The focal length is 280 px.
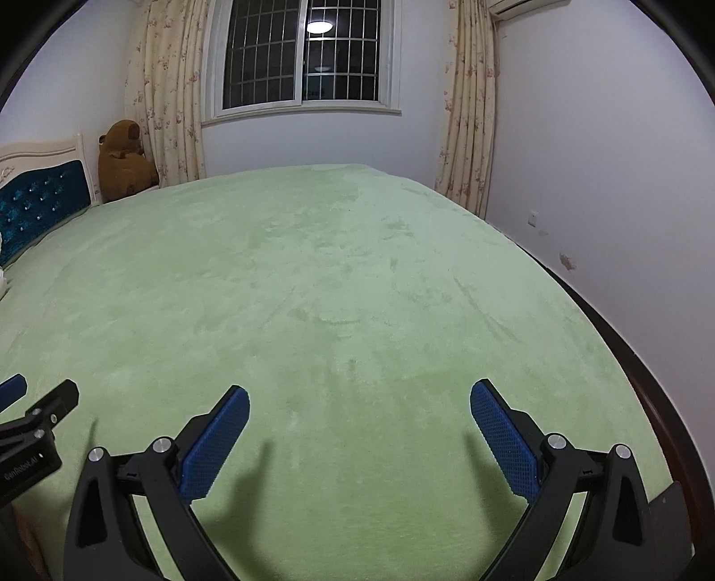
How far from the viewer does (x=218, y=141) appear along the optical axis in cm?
162.5

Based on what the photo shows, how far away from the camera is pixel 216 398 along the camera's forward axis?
15.3 centimetres

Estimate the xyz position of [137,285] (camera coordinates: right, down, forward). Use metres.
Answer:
(-0.294, -0.031, 0.279)

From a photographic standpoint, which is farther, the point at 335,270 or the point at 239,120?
the point at 239,120

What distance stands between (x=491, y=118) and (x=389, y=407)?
2.25m

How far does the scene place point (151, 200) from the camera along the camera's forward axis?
88.4 centimetres

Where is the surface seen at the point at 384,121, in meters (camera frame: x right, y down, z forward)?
(0.192, -1.391, 1.702)

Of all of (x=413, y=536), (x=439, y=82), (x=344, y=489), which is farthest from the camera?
(x=439, y=82)

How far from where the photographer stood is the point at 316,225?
0.43 m

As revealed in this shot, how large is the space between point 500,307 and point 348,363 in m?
0.15

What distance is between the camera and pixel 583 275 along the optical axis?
1.14 metres

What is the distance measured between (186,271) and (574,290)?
68.00 inches

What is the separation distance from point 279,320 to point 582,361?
0.26 meters

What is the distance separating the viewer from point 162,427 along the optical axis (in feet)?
0.42

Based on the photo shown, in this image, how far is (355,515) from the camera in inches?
3.85

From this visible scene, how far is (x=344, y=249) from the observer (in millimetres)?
342

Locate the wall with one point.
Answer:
[603, 200]

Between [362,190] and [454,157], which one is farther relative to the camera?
[454,157]
